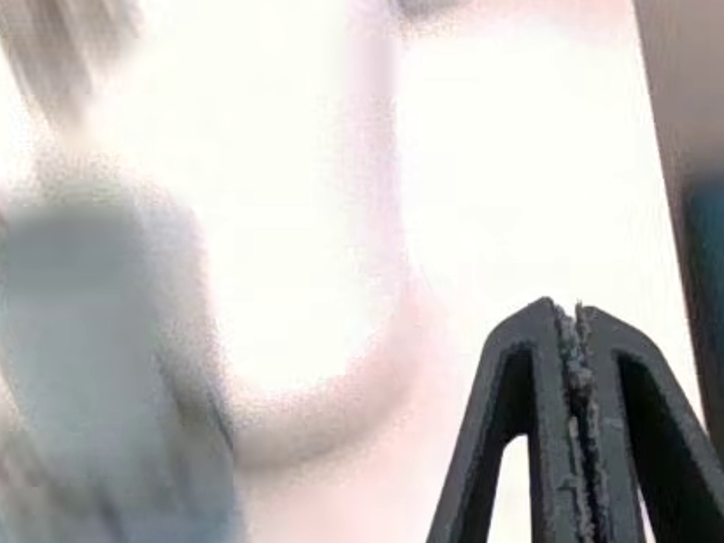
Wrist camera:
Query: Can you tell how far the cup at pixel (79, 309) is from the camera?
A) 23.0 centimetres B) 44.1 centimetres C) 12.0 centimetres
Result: B
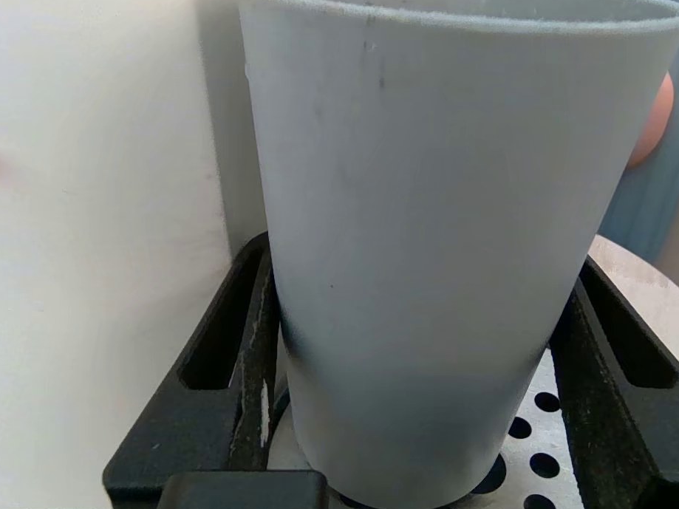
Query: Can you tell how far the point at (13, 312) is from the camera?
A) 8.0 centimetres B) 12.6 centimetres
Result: B
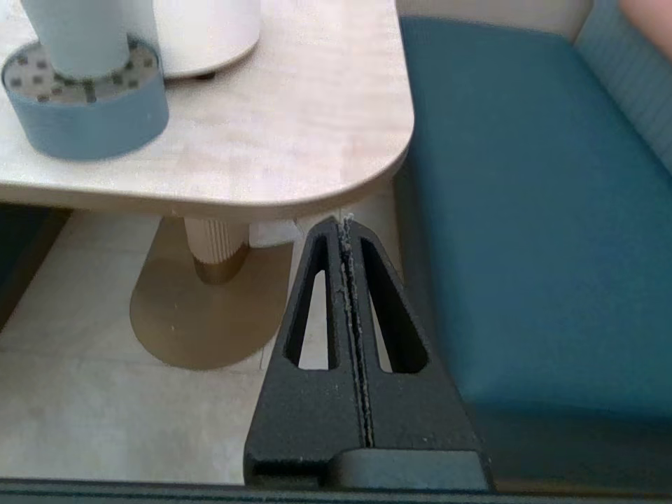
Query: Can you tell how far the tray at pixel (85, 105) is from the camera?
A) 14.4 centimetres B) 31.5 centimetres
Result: B
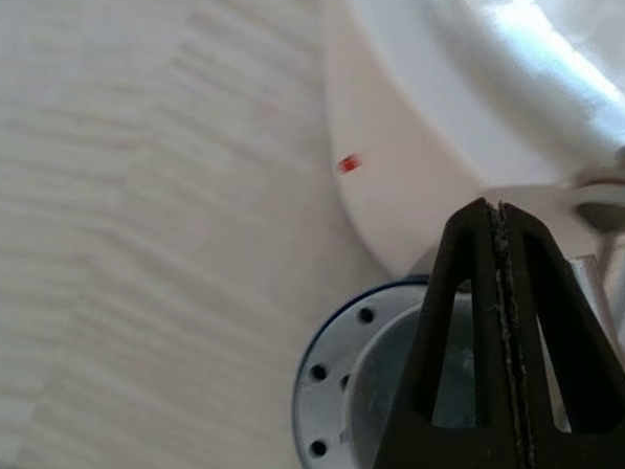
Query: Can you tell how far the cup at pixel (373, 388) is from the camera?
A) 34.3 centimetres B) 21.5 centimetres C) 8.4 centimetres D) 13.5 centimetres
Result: B
